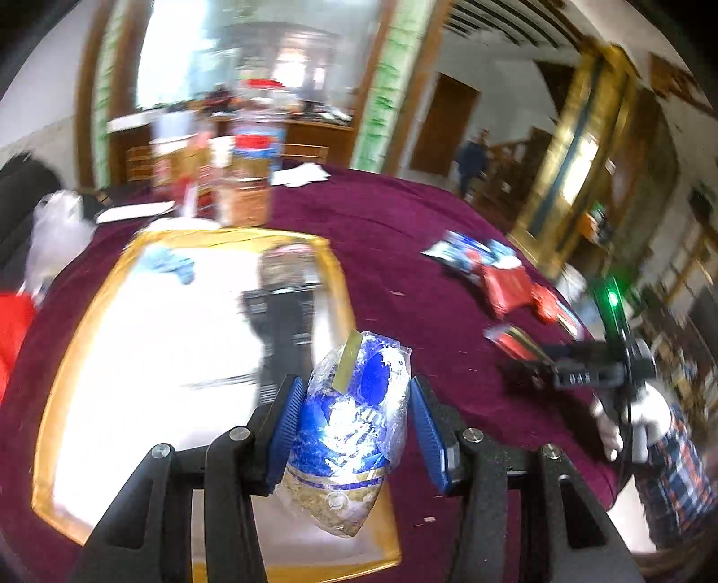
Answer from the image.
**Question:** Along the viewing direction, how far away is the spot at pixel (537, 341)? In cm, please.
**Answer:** 34.1 cm.

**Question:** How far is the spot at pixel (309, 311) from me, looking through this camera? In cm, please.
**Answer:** 22.3 cm.

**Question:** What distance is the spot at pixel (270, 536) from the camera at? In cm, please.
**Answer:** 11.7 cm.

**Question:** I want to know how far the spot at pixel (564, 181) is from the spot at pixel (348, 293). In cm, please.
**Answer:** 224.4 cm.

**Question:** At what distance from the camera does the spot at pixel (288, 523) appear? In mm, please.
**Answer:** 128 mm.

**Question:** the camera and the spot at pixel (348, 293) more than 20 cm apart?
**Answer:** Yes.

